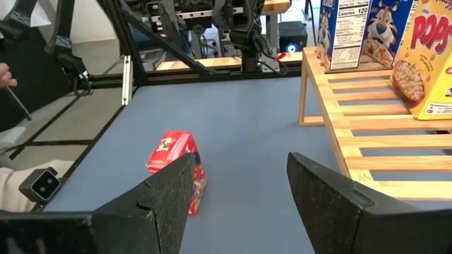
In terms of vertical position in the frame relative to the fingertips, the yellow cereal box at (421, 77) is further up.
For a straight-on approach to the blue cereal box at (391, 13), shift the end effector 0.207 metres right and 0.091 metres up.
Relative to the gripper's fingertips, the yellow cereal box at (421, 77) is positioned 0.186 metres right, 0.023 metres up and 0.134 metres forward.
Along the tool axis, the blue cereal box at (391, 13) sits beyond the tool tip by 0.232 metres.
